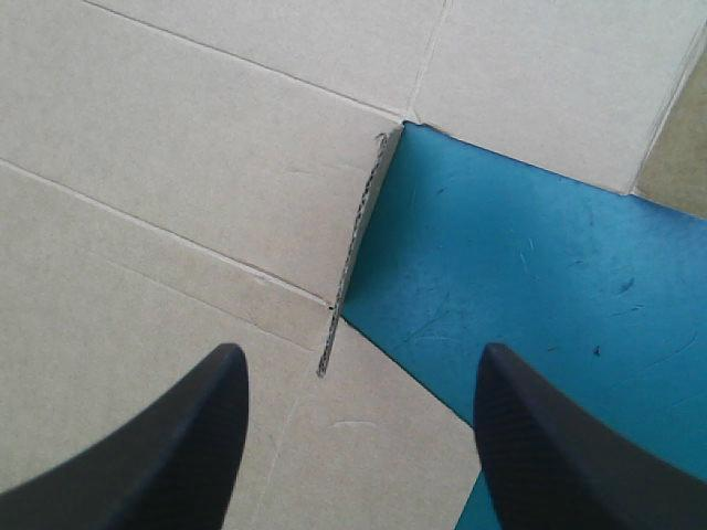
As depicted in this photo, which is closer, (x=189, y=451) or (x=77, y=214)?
(x=189, y=451)

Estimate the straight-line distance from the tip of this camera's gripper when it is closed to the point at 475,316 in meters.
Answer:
0.15

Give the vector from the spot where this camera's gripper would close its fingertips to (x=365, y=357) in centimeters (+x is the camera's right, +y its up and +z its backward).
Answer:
(0.5, -2.8, -15.6)

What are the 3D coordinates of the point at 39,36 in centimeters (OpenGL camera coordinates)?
(-17.1, 11.0, -30.0)

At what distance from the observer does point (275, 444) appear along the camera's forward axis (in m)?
0.30

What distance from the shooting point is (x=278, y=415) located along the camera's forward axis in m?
0.30

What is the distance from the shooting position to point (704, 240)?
0.766ft

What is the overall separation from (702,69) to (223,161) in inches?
8.63

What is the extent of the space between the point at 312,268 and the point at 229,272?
4.7 centimetres

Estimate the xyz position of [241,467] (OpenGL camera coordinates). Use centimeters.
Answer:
(-6.2, -12.7, -30.6)

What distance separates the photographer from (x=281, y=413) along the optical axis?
29.5 cm

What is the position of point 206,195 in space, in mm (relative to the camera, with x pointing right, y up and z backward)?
(-77, 23, -288)

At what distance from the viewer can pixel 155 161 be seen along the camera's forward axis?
11.54 inches

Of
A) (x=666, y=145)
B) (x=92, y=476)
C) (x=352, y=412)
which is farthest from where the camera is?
(x=352, y=412)

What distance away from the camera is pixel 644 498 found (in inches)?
2.58

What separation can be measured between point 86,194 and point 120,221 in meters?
0.03

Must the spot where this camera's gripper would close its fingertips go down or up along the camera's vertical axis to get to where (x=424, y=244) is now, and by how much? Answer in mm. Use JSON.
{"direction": "up", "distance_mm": 30}

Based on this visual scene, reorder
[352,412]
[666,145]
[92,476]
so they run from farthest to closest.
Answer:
[352,412] → [666,145] → [92,476]

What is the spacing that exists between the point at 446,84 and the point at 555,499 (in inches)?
8.01

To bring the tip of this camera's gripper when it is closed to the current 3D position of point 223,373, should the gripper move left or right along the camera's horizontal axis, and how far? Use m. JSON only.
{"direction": "left", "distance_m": 0.025}

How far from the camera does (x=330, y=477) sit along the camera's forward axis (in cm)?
29.3

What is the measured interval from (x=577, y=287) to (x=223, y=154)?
18.4 centimetres

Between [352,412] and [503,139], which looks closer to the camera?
[503,139]

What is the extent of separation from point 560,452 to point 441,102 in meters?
0.20

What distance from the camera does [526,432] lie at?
9.1cm

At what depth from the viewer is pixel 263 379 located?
11.61 inches

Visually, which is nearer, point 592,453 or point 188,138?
point 592,453
